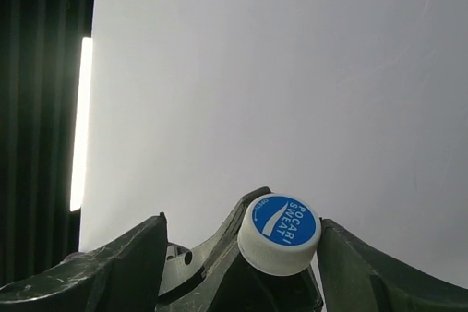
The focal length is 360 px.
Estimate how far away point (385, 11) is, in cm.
60.0
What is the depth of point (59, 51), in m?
2.770
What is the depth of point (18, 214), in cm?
283.9
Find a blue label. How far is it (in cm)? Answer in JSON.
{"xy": [282, 219], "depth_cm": 13.6}
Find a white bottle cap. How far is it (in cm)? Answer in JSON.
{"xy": [278, 239], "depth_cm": 12.8}
